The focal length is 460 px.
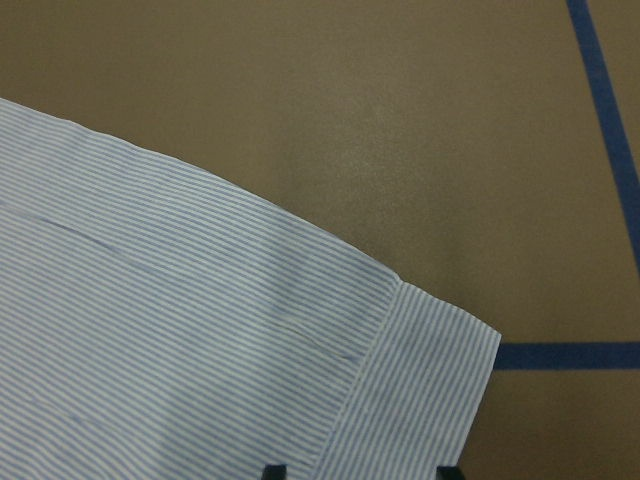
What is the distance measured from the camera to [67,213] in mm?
217

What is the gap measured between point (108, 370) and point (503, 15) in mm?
253

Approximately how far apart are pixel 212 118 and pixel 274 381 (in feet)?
0.431

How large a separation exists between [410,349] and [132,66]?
0.205 metres

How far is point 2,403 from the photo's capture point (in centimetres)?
18.5

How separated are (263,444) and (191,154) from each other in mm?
135

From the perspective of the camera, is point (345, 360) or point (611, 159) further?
point (611, 159)

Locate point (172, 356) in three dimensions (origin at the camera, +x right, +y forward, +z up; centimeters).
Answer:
(-6.0, 18.6, -4.7)

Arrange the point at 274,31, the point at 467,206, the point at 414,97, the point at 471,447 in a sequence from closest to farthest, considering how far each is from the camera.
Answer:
the point at 471,447 < the point at 467,206 < the point at 414,97 < the point at 274,31

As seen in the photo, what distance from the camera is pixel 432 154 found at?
0.211 meters

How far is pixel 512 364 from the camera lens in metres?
0.173

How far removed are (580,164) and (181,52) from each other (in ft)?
0.678

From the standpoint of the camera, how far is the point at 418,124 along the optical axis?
0.715ft

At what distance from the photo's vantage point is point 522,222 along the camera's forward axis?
0.637 feet

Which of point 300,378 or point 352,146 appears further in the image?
point 352,146

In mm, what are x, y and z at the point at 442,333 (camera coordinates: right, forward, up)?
(47, 178, -37)

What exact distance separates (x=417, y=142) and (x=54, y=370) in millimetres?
184

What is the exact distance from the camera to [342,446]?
16.7 cm

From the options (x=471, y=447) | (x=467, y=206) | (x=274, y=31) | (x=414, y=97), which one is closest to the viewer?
(x=471, y=447)

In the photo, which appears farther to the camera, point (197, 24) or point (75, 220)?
point (197, 24)

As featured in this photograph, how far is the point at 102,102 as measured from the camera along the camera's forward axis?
0.792ft

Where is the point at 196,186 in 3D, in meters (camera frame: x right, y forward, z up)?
(-0.058, 0.216, 0.024)

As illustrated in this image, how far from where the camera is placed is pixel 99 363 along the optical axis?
188 mm
